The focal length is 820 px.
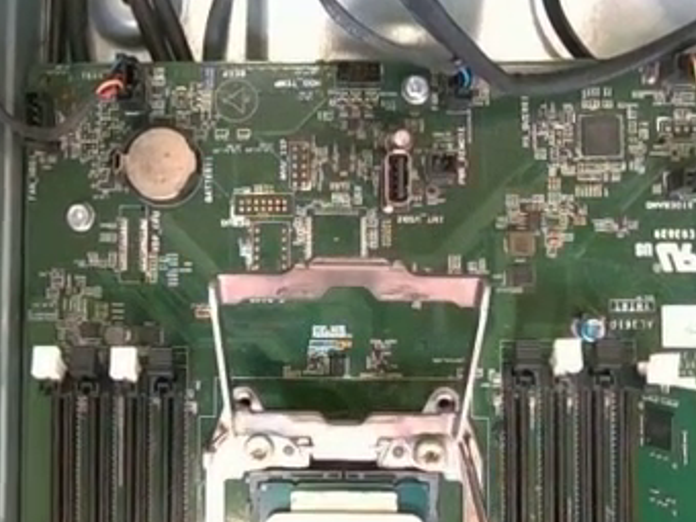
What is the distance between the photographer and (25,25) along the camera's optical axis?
0.228m

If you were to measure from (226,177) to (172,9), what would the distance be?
0.186 ft

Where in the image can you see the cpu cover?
(353, 275)

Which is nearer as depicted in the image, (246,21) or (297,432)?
(297,432)

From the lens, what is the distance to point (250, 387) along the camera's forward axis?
225mm

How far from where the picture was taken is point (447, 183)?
228 mm

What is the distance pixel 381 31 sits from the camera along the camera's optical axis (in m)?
0.243

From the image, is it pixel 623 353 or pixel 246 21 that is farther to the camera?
pixel 246 21

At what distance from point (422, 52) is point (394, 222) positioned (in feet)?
0.168

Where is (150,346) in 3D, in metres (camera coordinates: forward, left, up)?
(0.207, 0.051, -0.022)

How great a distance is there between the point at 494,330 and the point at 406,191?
4.6 centimetres

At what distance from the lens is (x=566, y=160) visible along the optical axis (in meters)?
0.229

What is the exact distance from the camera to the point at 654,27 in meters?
0.246

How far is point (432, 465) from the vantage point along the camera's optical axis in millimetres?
217

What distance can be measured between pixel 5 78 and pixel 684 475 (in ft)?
0.666

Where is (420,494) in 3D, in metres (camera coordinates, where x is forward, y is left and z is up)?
(0.218, -0.019, -0.062)

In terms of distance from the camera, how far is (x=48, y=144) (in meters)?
0.227
